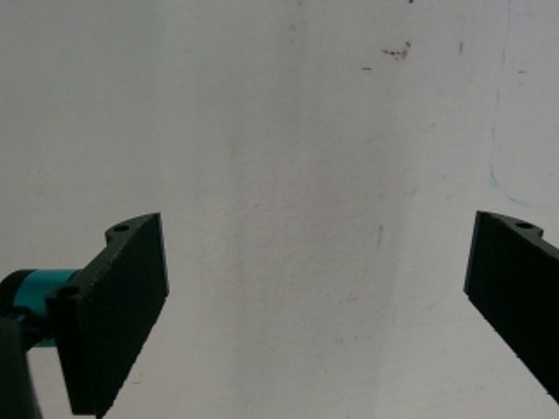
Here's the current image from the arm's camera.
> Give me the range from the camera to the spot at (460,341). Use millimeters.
239
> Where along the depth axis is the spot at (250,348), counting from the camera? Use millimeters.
216
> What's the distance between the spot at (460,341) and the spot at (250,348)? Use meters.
0.132
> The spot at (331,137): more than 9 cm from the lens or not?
Yep.
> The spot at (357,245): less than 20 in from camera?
Yep.
